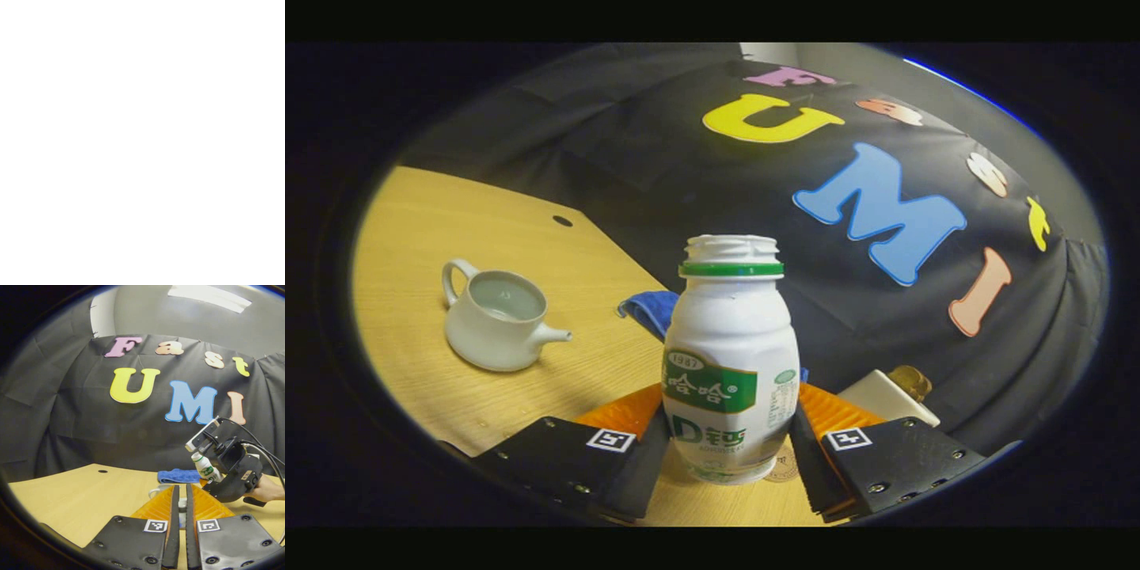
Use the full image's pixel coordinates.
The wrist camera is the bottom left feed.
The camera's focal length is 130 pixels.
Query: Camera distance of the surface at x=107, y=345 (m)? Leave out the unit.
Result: 1.016
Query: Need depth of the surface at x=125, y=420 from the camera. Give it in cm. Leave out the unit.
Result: 86.4
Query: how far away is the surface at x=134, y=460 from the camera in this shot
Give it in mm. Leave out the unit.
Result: 859
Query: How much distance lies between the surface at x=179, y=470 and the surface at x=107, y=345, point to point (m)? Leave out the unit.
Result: 1.422
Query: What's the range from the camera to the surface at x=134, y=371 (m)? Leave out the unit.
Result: 0.918
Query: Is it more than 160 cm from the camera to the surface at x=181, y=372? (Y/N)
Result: N
